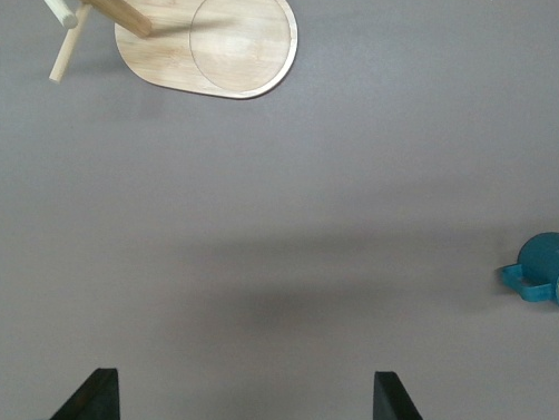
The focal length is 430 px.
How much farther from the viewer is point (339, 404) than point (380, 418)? Approximately 44.1 centimetres.
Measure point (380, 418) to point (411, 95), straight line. Approximately 44.1 centimetres.
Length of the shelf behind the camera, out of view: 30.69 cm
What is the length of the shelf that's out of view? The shelf is 30.69 cm long.
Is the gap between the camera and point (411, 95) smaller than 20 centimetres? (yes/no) No.
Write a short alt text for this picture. A grey surface seen from above, with a pale wooden item at the top left, a teal object at the right edge and two dark gripper tips at the bottom.
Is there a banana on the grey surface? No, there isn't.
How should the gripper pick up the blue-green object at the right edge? Move right to bring it fully into view, then grip it gently by the part that sticks out.
